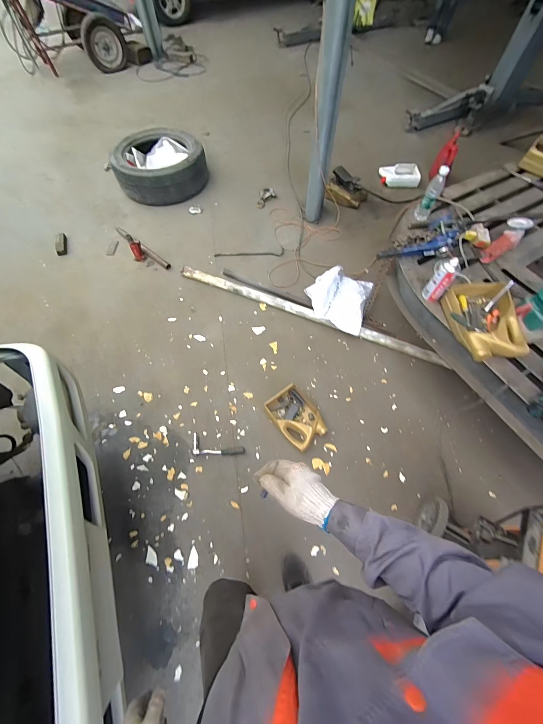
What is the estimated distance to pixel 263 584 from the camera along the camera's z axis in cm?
115.3

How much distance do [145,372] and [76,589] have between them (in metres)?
1.070

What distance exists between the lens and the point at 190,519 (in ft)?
4.094

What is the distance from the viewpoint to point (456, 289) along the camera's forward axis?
117.9cm

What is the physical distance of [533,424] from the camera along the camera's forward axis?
0.997 meters

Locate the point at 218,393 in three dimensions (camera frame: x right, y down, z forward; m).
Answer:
(-0.282, 0.167, 1.521)

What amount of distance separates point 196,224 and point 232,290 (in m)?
0.779

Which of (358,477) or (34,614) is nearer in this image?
(34,614)

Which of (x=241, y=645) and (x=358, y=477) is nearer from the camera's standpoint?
(x=241, y=645)

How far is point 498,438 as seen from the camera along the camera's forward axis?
4.676ft

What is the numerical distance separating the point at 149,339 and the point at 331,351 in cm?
106.8

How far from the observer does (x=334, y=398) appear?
4.991 feet

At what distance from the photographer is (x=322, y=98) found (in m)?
1.587

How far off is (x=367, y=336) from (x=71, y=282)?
1.925 metres

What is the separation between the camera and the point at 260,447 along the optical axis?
54.88 inches

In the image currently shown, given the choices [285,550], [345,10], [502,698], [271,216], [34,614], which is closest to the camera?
[502,698]

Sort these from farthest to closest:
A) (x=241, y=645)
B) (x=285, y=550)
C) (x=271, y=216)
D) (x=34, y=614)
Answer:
(x=271, y=216) → (x=285, y=550) → (x=34, y=614) → (x=241, y=645)

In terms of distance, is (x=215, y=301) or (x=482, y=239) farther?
(x=215, y=301)

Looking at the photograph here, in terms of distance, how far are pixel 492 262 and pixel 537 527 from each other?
102.3 cm

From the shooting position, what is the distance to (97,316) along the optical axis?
5.847ft

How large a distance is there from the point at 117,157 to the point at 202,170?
2.114ft

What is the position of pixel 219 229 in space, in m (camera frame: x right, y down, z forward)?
(-0.392, -0.997, 2.166)

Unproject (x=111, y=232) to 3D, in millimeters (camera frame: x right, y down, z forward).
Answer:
(-1169, -950, 2099)
